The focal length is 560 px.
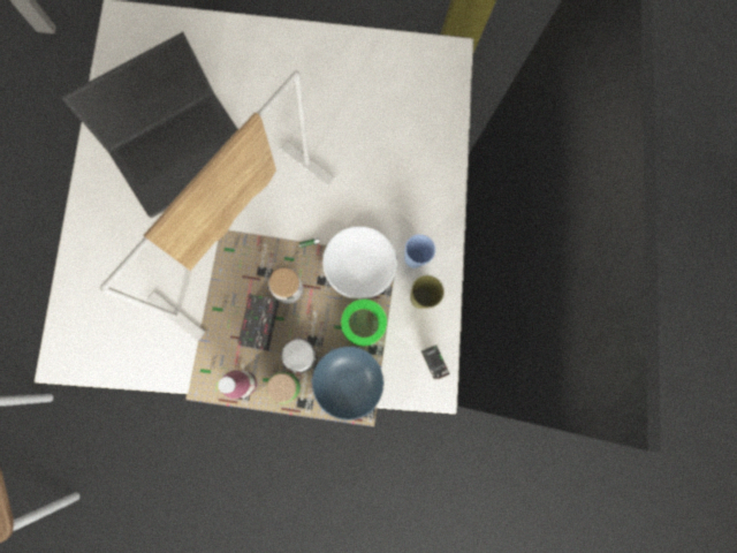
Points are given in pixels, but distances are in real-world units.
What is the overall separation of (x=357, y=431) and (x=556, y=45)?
4.918 feet

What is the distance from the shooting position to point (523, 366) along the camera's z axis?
1.42 m

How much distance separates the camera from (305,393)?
4.375 feet

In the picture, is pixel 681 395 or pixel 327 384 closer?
pixel 327 384

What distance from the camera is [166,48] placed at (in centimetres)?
128.0

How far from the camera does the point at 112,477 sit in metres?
2.07

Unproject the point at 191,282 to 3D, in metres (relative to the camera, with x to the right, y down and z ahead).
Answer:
(-0.434, 0.016, 1.364)

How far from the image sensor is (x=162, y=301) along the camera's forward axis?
1.34 m

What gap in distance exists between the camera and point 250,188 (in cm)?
116.1

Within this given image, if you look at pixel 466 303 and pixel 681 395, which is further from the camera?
pixel 681 395

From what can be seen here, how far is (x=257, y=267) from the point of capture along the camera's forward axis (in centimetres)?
138.0

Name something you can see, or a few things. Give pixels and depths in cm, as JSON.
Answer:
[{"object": "cup", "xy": [426, 292], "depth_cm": 139.2}, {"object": "box", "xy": [258, 323], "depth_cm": 128.4}, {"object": "jar", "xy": [286, 285], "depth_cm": 127.8}, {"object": "bowl", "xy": [348, 383], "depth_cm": 134.0}]

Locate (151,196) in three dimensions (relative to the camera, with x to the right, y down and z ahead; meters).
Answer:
(-0.540, -0.199, 1.384)

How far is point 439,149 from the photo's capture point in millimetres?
1467

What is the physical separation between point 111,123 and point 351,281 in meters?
0.69

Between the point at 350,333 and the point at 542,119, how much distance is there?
2.424 feet

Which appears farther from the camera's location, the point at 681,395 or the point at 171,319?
the point at 681,395

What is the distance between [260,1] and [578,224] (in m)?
1.94
